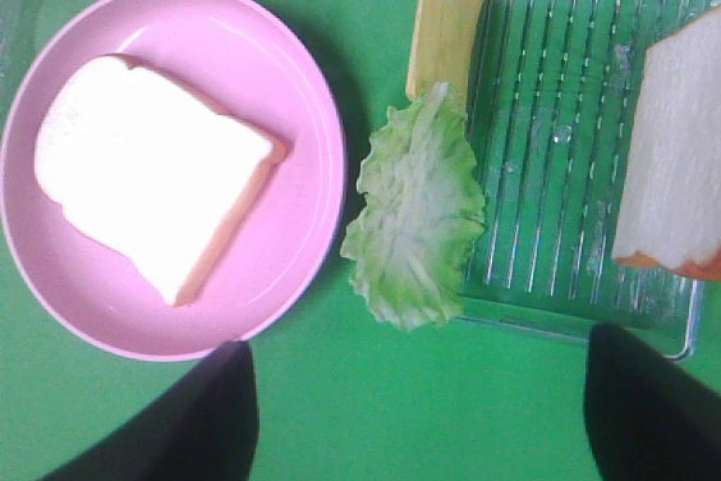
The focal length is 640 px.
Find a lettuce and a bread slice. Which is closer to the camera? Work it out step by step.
Lettuce: pixel (410, 242), depth ≈ 28.5 cm
Bread slice: pixel (157, 174), depth ≈ 35.5 cm
Depths: 28.5 < 35.5
Closer: lettuce
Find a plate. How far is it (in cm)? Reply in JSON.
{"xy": [200, 31], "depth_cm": 37.7}
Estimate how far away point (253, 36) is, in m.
0.37
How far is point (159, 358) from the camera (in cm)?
34.6
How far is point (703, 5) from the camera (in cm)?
32.5
